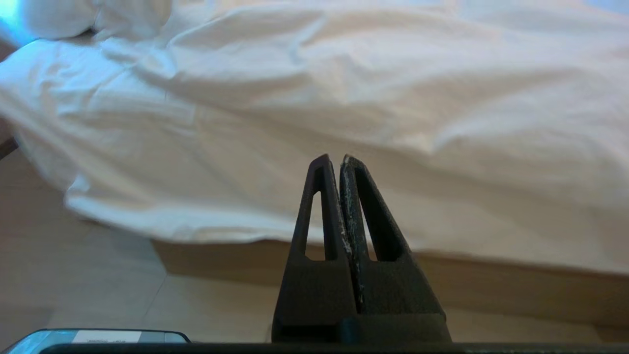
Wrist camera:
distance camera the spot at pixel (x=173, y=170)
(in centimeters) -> 51.4 centimeters
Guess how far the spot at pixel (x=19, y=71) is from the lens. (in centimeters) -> 49.1 centimeters
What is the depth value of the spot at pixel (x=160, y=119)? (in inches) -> 18.2 inches
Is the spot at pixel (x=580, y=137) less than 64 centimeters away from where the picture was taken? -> Yes
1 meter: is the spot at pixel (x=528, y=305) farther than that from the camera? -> No
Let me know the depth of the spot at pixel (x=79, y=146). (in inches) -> 20.1 inches
